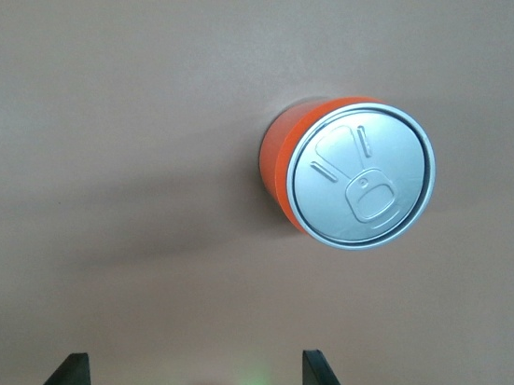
**Question:** Could a parallel gripper set to 80 millimetres close around the grey lid? Return JSON.
**Answer:** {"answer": false}

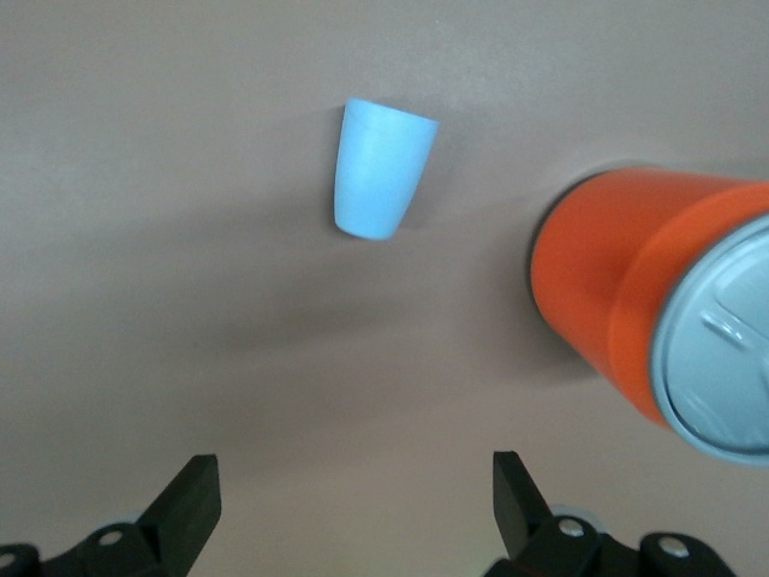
**Question:** Could a parallel gripper set to 130 millimetres close around the light-blue cup? Return JSON.
**Answer:** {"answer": true}

